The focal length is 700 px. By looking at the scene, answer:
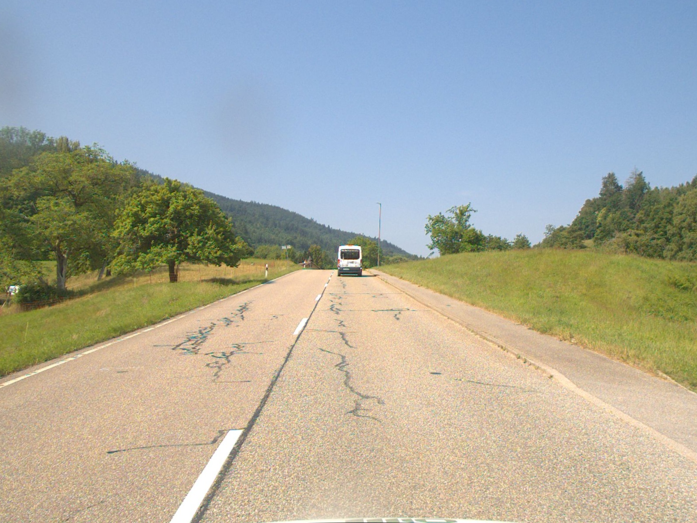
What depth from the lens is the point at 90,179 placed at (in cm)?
5695

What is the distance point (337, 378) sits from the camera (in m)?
9.25

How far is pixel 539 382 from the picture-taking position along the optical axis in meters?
9.09

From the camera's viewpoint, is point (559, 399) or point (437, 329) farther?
point (437, 329)

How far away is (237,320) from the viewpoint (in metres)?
18.7

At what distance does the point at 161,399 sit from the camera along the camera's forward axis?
8.16 metres

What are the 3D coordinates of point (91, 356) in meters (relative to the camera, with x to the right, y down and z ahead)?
(-4.44, 1.56, 12.27)

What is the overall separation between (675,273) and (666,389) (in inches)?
1030

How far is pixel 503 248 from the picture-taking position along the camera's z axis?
1601 inches

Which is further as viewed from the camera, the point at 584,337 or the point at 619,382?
the point at 584,337

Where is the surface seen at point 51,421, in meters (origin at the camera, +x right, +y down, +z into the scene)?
(-3.02, 1.56, 7.25)

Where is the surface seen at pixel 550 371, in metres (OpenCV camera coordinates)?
(2.81, 1.46, 9.73)

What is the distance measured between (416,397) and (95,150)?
54.6 metres

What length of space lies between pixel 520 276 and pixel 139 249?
2364 cm

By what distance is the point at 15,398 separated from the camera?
27.9 feet

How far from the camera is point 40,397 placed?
8637 mm

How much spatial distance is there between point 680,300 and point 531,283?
244 inches

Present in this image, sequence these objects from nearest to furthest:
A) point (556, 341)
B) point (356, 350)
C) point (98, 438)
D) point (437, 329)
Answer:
point (98, 438)
point (356, 350)
point (556, 341)
point (437, 329)

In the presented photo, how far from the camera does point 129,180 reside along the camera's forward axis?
58.7m

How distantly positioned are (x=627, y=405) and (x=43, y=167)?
5566 centimetres

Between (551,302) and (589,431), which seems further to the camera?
(551,302)

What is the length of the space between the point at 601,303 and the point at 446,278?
1338 centimetres

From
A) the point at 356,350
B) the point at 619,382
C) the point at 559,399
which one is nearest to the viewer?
the point at 559,399
